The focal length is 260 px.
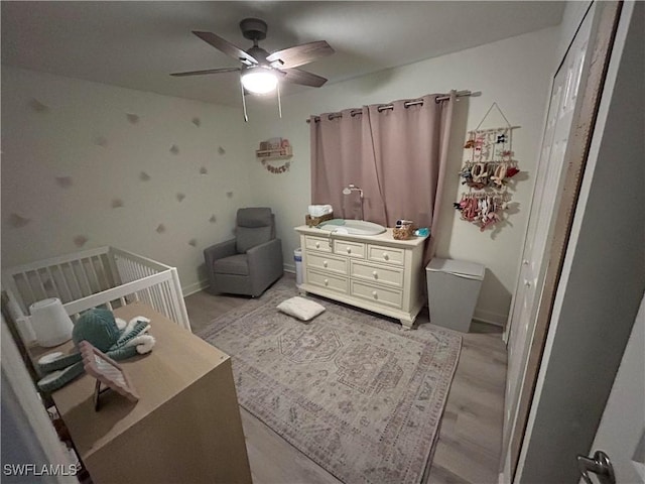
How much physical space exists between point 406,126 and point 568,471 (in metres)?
2.32

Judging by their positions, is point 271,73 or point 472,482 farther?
point 271,73

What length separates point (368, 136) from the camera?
254cm

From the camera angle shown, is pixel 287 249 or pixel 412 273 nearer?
pixel 412 273

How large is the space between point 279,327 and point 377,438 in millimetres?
1265

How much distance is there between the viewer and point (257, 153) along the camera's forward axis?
3525mm

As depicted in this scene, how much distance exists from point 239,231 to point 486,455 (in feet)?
10.3

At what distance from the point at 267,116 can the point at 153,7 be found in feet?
6.65

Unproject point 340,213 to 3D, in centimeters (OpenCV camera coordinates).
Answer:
(20, -33, 295)

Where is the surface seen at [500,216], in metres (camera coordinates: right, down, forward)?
(1.47, -0.21, 2.15)

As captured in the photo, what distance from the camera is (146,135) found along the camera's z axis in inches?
107

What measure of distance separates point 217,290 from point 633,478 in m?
3.21

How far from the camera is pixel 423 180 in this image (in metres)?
2.35

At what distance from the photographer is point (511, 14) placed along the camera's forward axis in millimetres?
1571

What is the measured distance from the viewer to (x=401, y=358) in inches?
78.4

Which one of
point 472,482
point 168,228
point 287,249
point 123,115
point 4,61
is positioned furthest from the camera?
point 287,249

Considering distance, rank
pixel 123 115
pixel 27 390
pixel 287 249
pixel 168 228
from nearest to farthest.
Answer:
pixel 27 390, pixel 123 115, pixel 168 228, pixel 287 249

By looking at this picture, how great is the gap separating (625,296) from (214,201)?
357cm

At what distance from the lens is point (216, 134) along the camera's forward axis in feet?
10.8

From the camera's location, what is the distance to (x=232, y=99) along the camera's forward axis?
120 inches

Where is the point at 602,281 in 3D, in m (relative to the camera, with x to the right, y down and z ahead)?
(0.67, 0.10, 0.62)

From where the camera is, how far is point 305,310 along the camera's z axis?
258 cm

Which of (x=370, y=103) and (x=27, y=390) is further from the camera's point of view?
(x=370, y=103)
